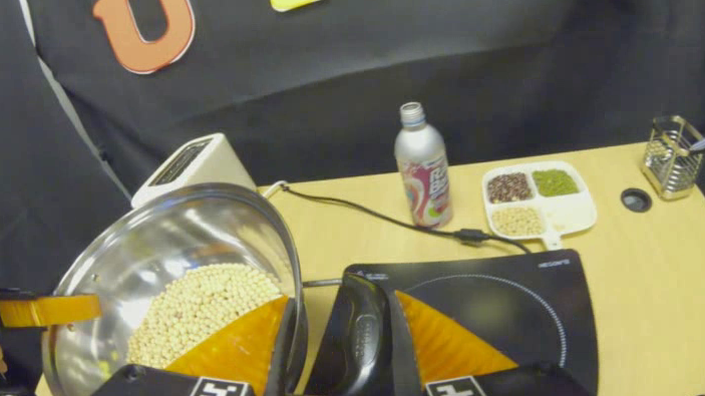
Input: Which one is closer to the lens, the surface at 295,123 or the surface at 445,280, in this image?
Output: The surface at 445,280
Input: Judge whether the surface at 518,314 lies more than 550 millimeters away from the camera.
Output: No
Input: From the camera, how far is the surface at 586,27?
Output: About 410 millimeters
